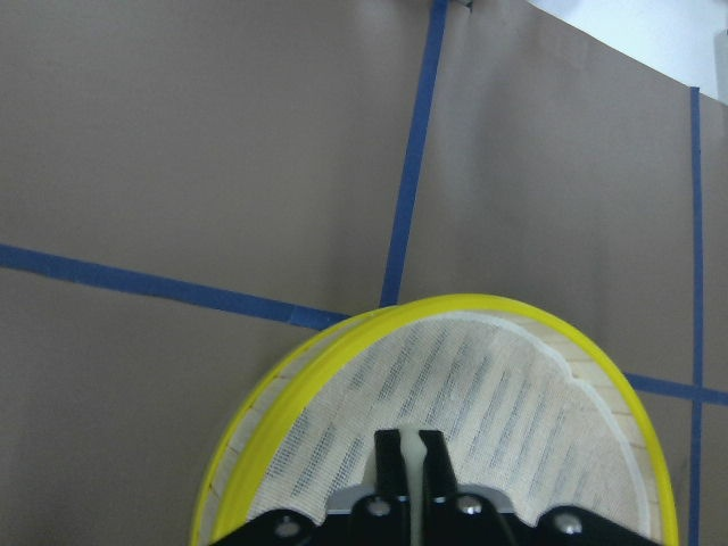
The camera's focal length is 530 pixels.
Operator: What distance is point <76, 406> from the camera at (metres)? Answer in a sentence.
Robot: The depth of point <76, 406> is 0.216 metres.
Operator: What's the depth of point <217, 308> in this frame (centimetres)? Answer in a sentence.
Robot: The z-distance from the camera to point <217, 308> is 24.4 centimetres.
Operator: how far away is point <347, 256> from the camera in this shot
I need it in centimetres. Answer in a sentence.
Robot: The estimated depth of point <347, 256> from the camera is 27.4 centimetres.
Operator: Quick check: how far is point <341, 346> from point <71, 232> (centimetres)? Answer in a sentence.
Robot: The vector from point <341, 346> to point <71, 232> has a length of 12.8 centimetres.
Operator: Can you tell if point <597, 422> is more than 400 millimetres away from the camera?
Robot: no
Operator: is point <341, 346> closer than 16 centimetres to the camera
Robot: no
